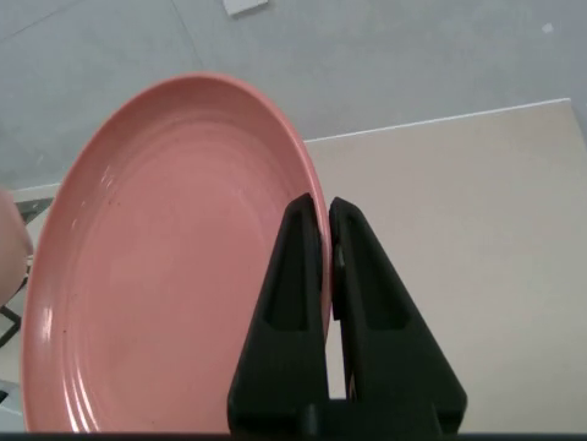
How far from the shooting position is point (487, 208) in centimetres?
49.2

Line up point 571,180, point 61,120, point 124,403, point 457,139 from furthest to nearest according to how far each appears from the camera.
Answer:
point 61,120, point 457,139, point 571,180, point 124,403

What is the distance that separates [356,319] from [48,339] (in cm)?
16.5

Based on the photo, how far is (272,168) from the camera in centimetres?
13.9

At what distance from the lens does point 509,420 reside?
30.6 centimetres

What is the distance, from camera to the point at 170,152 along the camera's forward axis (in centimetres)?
16.9

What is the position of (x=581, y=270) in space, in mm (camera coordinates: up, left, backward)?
(-48, -278, -384)

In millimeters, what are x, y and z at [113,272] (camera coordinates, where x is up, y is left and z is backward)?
(-24, 82, -180)

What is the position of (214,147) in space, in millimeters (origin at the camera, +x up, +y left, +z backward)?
(28, 32, -158)

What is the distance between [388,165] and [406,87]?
0.154 meters

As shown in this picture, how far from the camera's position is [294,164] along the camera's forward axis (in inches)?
5.04

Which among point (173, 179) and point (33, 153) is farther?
point (33, 153)

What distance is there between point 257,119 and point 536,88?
0.642 metres

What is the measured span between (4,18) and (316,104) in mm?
711

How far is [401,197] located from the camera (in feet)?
1.865

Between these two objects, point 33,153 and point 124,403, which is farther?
point 33,153

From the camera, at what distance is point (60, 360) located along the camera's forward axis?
0.589 feet

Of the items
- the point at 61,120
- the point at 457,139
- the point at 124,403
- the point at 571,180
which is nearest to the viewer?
the point at 124,403

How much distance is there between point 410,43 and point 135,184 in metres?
0.589

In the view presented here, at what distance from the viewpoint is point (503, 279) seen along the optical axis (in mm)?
406

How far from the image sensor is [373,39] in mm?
651

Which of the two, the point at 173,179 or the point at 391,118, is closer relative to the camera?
the point at 173,179

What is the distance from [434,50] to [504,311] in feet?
1.436
